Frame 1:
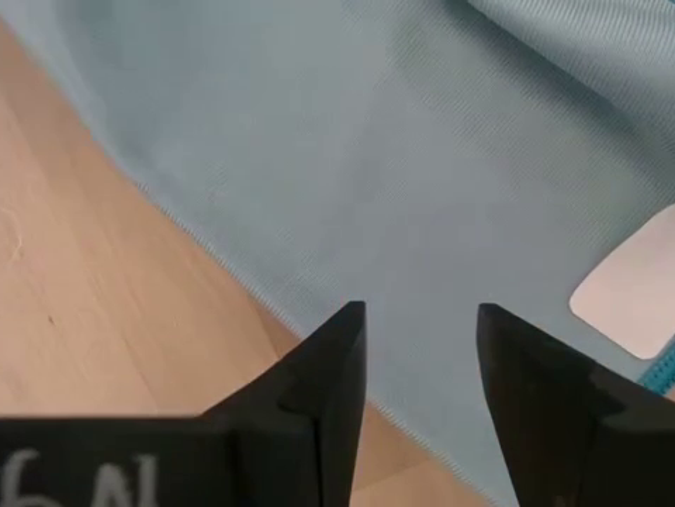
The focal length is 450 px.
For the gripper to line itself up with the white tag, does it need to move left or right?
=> right
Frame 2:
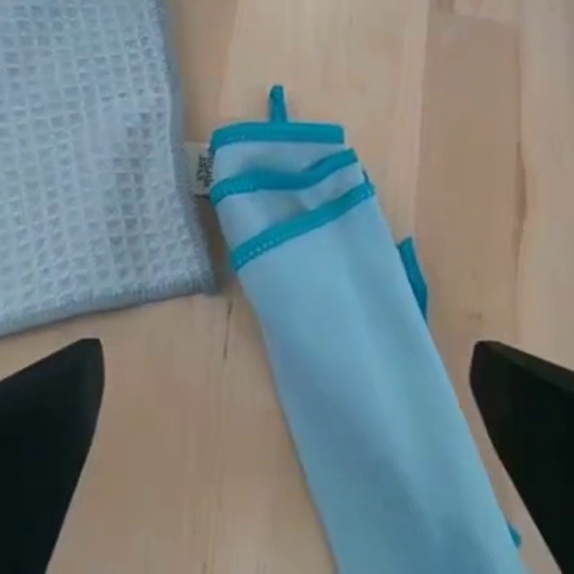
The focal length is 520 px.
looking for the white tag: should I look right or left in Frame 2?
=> left
